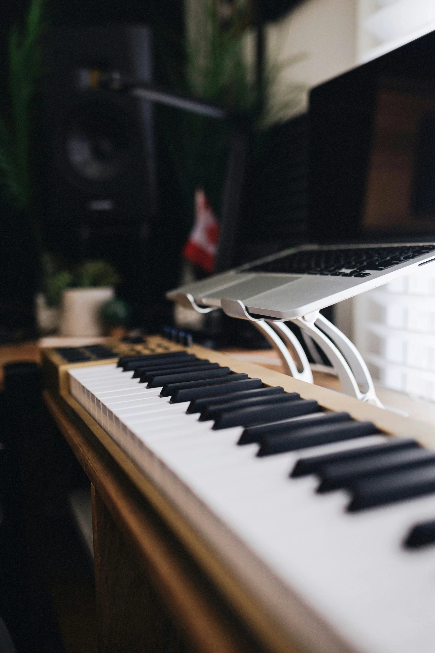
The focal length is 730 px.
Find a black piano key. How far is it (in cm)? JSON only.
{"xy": [350, 455], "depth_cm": 48.6}
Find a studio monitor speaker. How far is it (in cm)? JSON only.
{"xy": [98, 150], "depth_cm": 132.2}
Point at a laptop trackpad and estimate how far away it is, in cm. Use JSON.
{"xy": [254, 286], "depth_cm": 76.0}
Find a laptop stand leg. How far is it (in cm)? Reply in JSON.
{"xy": [341, 356], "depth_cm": 69.7}
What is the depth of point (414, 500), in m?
0.45
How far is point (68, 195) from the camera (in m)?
1.31
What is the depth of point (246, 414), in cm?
55.8
